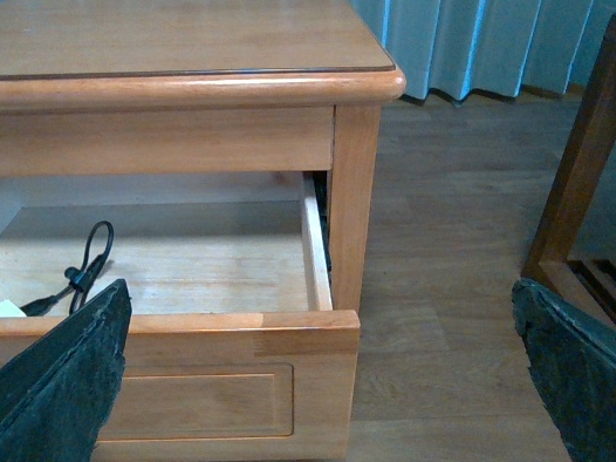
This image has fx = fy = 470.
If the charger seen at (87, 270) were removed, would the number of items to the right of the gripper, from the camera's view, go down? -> No.
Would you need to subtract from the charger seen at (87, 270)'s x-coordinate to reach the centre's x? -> No.
